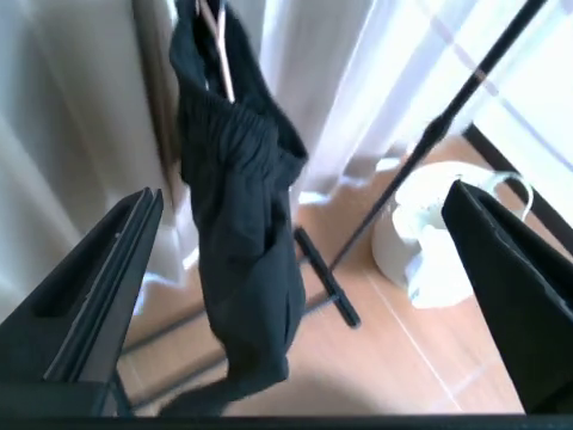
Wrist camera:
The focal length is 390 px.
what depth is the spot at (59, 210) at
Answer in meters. 0.73 metres
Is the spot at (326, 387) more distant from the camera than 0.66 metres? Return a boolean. true
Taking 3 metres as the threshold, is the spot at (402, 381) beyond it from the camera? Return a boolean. false
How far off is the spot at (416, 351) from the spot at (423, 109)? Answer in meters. 0.83 metres
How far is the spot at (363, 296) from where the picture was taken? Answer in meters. 1.43 metres
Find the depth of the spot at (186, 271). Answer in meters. 1.34 metres
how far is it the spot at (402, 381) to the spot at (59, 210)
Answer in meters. 1.16 metres
